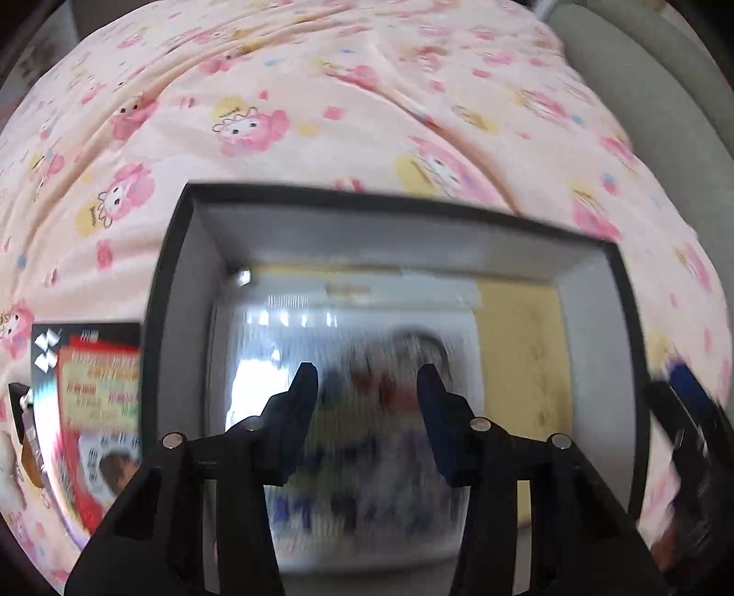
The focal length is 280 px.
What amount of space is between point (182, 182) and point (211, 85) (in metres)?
0.154

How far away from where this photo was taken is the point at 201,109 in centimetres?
19.4

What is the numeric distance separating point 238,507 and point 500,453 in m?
0.069

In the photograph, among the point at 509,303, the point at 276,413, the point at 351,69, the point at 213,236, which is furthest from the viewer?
the point at 351,69

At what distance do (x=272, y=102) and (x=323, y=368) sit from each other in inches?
9.68

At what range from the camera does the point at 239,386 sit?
12.7cm

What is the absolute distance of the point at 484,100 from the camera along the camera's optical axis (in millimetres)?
268

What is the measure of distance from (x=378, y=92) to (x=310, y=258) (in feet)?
0.729

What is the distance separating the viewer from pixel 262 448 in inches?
2.70

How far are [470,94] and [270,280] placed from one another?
338 mm

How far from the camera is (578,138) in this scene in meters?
0.250

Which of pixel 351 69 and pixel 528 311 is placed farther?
pixel 351 69

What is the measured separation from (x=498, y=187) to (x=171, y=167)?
283 mm

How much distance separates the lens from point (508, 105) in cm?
26.7

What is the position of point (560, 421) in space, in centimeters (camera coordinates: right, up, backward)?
(14.6, -8.8, -16.0)

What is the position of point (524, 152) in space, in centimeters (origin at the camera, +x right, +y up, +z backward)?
(17.4, 16.4, -24.2)

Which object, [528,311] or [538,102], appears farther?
[538,102]

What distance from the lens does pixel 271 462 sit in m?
0.064

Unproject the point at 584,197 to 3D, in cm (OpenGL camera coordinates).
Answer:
(24.1, 11.6, -22.4)

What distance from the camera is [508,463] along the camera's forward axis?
0.197 ft

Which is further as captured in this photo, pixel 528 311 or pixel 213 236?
pixel 528 311

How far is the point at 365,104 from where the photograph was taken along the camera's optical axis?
0.227 meters

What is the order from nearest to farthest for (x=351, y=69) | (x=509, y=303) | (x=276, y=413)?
(x=276, y=413) < (x=509, y=303) < (x=351, y=69)
